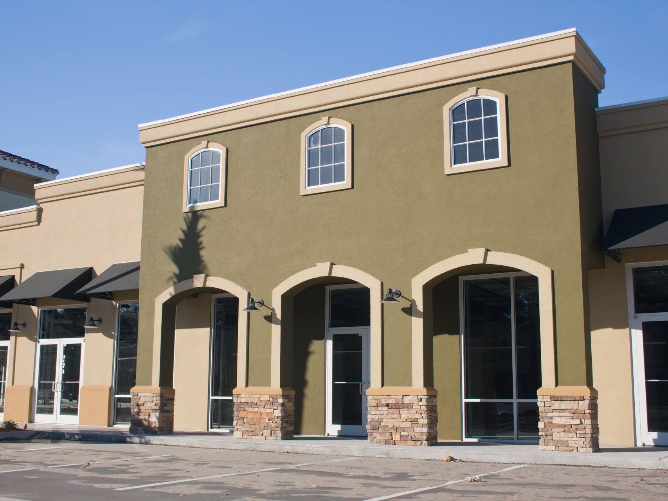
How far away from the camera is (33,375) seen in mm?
21698

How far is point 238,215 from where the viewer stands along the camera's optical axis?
1722 cm

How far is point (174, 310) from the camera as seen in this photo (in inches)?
712

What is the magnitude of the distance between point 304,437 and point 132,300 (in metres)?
6.53

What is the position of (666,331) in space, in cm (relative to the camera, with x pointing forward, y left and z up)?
(1440, -636, -156)

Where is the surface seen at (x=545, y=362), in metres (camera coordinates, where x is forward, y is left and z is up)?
(13.21, -3.73, -1.98)

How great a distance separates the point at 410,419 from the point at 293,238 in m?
4.73

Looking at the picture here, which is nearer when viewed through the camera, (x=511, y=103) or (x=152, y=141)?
(x=511, y=103)

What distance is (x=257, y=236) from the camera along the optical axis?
664 inches

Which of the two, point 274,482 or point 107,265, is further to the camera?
point 107,265

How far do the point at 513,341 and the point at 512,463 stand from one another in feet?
11.6

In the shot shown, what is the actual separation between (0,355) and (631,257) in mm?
18455

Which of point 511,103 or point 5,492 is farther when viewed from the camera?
point 511,103

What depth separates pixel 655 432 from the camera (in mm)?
14210

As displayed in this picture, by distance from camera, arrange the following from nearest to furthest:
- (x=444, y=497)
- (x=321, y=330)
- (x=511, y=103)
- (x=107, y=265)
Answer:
(x=444, y=497)
(x=511, y=103)
(x=321, y=330)
(x=107, y=265)

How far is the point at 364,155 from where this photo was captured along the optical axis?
51.8ft

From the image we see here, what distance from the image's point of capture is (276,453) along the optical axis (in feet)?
47.6

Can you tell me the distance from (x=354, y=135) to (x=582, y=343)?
635 centimetres

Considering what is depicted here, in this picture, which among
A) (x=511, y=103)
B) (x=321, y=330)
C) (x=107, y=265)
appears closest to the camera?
(x=511, y=103)

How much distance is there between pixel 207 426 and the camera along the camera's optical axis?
18.4m

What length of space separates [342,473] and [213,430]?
25.5ft

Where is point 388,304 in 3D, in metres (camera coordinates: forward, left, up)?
(15.00, -1.09, -1.08)

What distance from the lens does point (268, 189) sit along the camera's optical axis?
16.9 metres
